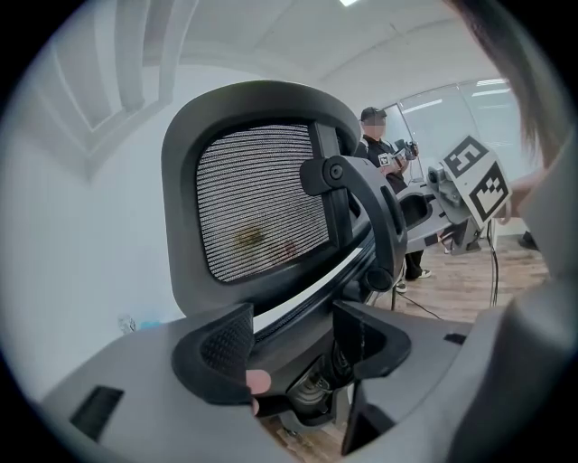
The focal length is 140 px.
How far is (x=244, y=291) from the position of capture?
0.089m

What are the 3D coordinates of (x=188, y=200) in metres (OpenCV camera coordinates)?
(-0.065, -0.020, 0.075)

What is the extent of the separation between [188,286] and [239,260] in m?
0.040

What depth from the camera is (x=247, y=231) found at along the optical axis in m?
0.096

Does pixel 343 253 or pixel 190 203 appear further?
pixel 343 253

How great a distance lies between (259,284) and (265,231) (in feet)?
0.126

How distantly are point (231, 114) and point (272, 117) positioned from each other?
0.106 feet

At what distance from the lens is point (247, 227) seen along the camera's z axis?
0.096 meters

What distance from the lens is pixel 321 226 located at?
113 mm

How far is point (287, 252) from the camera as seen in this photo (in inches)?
4.06

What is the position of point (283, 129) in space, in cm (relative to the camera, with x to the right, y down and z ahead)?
(-0.6, -8.7, 10.0)

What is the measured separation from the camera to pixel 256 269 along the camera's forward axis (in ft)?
0.316

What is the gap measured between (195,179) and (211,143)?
30 millimetres

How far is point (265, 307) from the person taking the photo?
90 millimetres

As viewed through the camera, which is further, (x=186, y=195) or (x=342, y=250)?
(x=342, y=250)

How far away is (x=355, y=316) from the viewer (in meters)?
0.062

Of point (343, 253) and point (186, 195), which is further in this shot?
point (343, 253)
